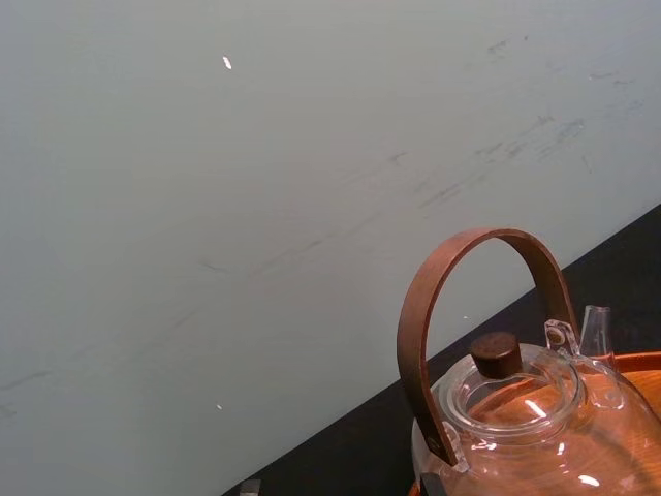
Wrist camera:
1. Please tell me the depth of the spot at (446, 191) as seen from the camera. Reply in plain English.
Seen from the camera, the spot at (446, 191) lies at a depth of 17.7 inches.
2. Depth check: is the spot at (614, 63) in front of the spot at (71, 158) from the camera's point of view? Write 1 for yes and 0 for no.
0
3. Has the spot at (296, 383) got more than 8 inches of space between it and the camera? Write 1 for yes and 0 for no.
1
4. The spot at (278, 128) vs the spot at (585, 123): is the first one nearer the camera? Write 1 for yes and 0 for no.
1
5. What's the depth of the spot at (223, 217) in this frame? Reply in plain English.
In camera coordinates, the spot at (223, 217) has a depth of 15.1 inches.
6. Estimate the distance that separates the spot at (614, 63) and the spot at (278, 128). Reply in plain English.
The Euclidean distance from the spot at (614, 63) to the spot at (278, 128) measures 16.7 inches.
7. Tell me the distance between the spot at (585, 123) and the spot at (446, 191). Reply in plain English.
The spot at (585, 123) and the spot at (446, 191) sit about 8.3 inches from each other.
